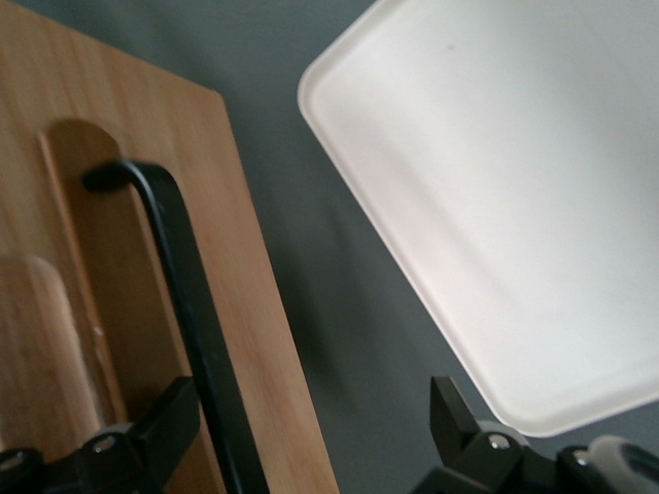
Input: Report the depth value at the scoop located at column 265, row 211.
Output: No scoop in view, so I can't say.
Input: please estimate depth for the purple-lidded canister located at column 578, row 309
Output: There isn't a purple-lidded canister in this view.
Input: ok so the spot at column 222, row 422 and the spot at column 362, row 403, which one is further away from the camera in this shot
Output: The spot at column 362, row 403
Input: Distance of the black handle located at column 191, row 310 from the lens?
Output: Roughly 0.134 meters
